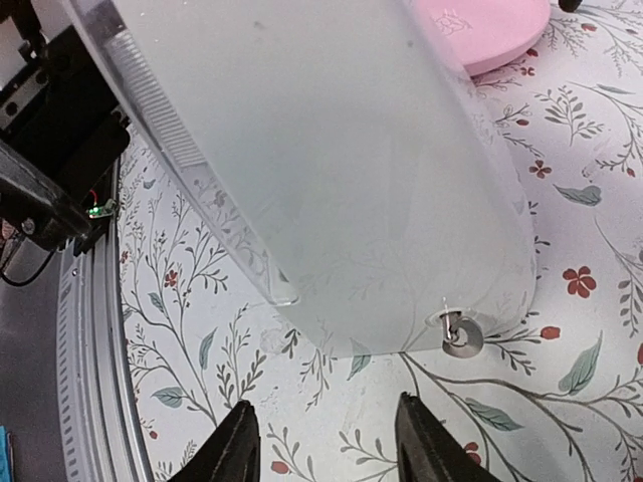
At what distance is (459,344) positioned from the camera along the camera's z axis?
4.56 inches

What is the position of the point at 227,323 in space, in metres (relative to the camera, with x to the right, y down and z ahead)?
(-0.061, 0.054, 0.208)

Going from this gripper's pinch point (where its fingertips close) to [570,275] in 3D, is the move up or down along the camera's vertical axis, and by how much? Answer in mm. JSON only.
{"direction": "up", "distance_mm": 35}

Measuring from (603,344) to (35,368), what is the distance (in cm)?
53.4

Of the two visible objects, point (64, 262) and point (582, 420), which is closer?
point (582, 420)

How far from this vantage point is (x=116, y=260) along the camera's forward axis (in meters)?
0.31

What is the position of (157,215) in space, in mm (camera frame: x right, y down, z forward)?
(-161, -23, 307)

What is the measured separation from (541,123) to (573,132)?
0.02 metres

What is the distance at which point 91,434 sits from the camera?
0.701 feet

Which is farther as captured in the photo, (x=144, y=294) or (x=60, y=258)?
(x=60, y=258)

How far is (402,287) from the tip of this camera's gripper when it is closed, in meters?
0.05

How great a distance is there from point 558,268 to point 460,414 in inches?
3.23

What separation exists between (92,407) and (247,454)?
24.6 cm

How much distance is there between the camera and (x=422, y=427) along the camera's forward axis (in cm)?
7.3

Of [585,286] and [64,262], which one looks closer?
[585,286]

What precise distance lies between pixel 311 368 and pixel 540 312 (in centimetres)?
11.7

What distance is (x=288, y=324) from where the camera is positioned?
0.19m

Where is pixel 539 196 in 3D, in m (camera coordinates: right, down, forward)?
(0.116, -0.023, 0.158)

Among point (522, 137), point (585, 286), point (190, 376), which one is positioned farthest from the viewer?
point (190, 376)

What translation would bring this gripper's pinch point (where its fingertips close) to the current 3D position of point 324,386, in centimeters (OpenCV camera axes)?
(-0.1, 2.2, 7.0)

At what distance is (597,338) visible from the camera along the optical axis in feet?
0.38

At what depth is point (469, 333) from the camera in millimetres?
116

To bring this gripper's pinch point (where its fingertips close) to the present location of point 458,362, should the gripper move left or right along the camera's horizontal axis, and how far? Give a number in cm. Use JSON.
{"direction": "right", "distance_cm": 6.0}

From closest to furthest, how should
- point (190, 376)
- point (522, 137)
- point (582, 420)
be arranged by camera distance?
point (582, 420)
point (522, 137)
point (190, 376)

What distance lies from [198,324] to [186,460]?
9.3 centimetres

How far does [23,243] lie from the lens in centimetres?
54.7

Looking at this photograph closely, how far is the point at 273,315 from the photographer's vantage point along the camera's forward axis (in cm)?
19.6
